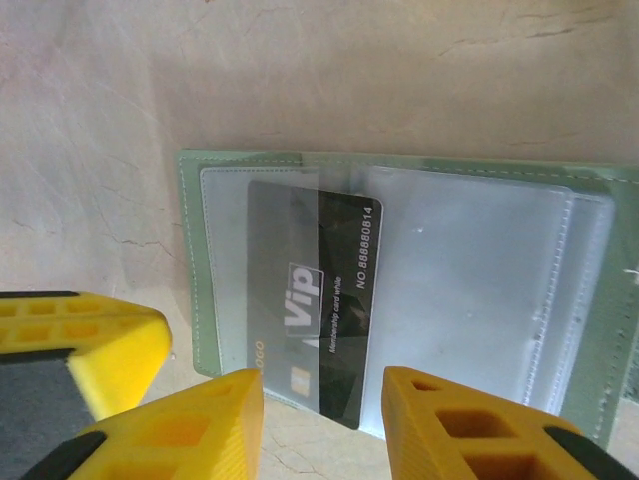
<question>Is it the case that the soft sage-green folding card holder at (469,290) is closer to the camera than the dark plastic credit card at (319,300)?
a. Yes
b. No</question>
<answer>a</answer>
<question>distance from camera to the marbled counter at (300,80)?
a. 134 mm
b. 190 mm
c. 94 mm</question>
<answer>a</answer>
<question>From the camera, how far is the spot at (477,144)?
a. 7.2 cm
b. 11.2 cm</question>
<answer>b</answer>
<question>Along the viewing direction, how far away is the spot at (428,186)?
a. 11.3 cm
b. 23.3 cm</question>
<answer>a</answer>
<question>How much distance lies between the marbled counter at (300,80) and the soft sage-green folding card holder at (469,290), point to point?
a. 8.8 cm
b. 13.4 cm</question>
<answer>a</answer>
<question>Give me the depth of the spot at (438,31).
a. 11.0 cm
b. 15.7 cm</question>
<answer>a</answer>
